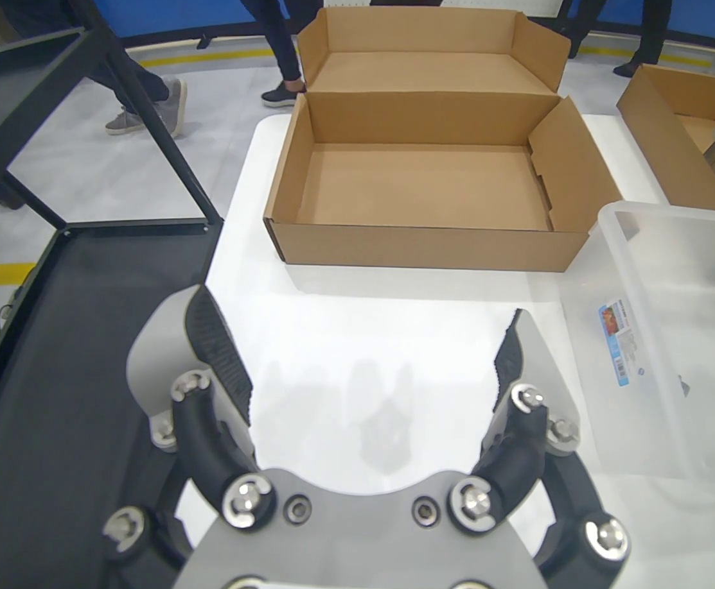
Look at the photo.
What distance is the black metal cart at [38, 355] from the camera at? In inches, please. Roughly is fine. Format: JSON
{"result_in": 19}
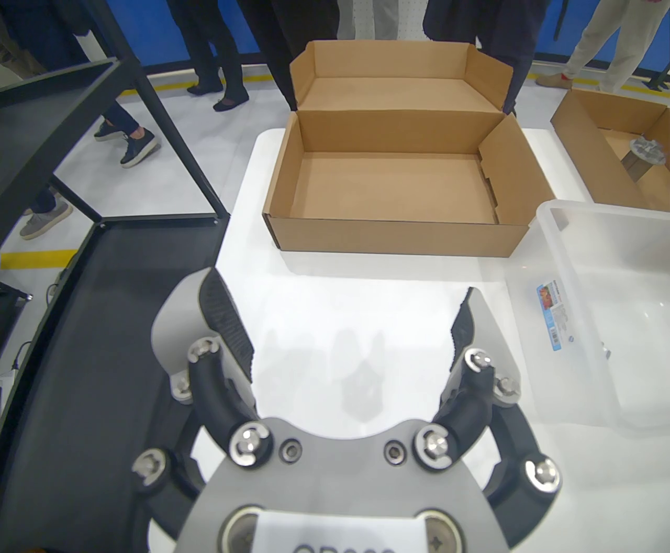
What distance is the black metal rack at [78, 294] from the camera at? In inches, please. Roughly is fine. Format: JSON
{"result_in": 22}
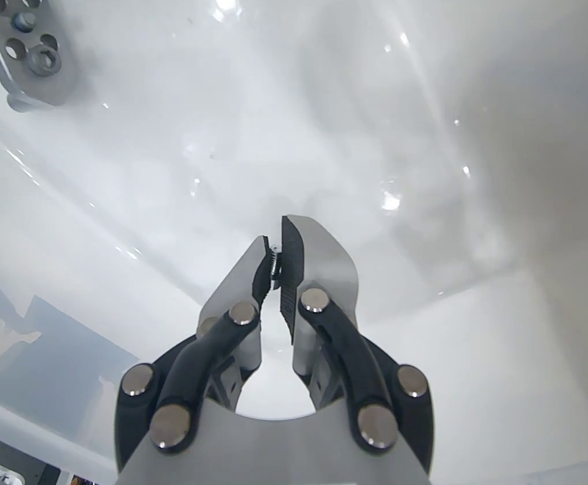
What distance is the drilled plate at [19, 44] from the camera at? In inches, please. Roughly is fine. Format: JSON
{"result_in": 3}
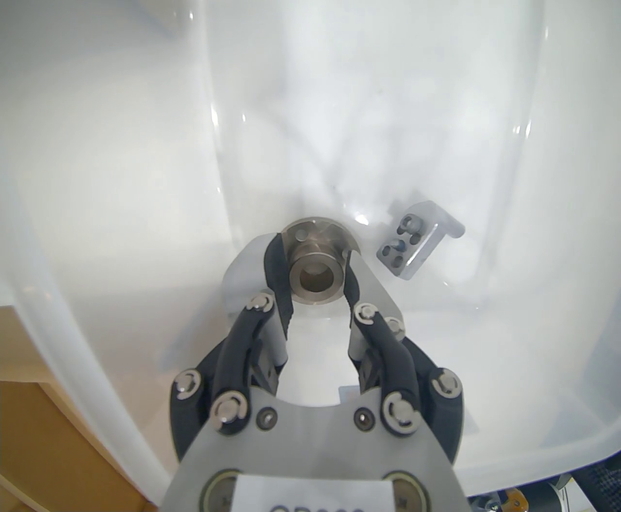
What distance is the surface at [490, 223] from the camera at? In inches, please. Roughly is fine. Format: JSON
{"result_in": 6}
